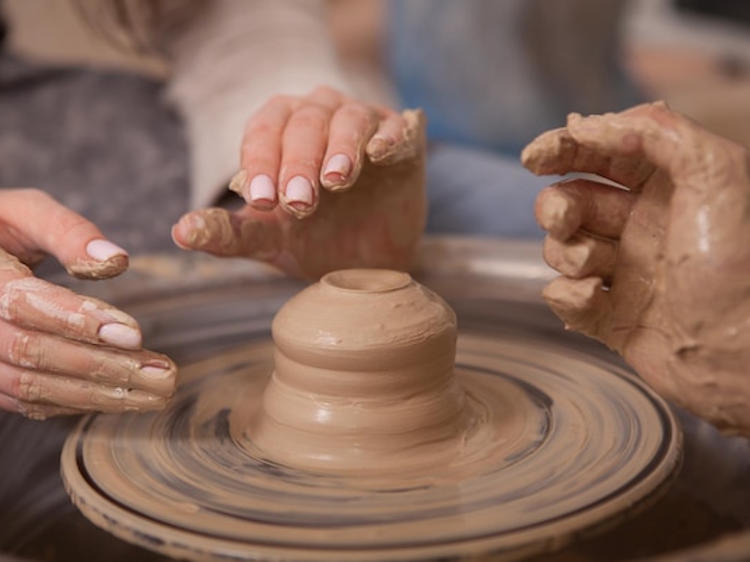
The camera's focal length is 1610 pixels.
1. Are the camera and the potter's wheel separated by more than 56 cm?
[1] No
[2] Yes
2
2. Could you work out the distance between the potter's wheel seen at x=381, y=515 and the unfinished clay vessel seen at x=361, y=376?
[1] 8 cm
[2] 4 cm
1
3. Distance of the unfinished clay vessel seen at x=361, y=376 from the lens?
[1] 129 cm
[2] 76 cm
2
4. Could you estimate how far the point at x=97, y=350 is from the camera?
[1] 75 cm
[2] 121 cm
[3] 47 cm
1
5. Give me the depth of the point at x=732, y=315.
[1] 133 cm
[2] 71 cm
2
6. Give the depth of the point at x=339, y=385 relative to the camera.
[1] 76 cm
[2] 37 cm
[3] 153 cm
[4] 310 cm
1
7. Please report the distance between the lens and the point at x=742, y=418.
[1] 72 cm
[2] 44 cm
1
